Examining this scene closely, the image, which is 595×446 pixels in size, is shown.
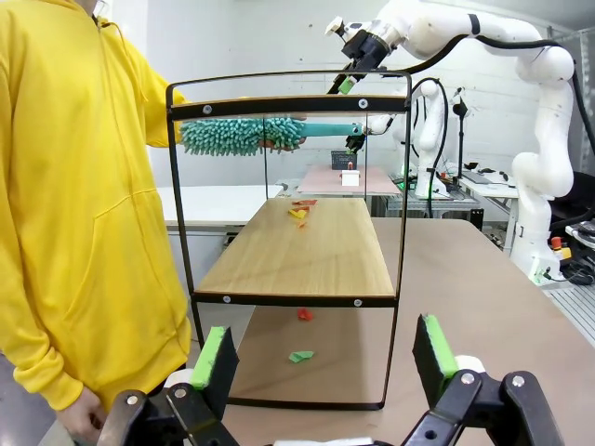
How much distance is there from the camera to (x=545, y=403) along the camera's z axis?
7.3cm

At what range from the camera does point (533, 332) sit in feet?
1.520

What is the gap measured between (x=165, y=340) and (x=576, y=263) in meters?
1.286

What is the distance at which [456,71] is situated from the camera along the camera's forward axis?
9.631 ft

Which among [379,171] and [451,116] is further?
[451,116]

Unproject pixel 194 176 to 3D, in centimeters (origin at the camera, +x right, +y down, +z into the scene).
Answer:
(-81.7, -47.7, 237.6)

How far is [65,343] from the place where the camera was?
359mm

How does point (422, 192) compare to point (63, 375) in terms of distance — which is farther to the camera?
point (422, 192)

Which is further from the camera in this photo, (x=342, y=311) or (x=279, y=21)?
(x=279, y=21)

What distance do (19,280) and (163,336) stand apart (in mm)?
282

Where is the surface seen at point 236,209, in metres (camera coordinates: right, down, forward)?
(-0.257, -0.116, 1.246)

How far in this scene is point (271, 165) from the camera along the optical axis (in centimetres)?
346.5

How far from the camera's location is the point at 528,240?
84.8 cm

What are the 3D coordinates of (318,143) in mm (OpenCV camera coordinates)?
(142, -988, 3328)

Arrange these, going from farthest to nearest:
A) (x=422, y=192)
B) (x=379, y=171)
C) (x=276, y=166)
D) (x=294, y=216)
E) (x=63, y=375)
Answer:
(x=276, y=166)
(x=379, y=171)
(x=422, y=192)
(x=294, y=216)
(x=63, y=375)

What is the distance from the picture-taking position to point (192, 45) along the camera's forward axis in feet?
6.932

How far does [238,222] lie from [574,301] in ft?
3.612

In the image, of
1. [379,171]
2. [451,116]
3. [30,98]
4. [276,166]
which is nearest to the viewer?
[30,98]

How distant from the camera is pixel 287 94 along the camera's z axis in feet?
10.395

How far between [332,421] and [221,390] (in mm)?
287

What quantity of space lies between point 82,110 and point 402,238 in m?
0.423

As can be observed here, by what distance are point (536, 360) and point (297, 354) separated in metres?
0.370

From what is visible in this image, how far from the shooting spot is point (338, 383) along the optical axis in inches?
16.14
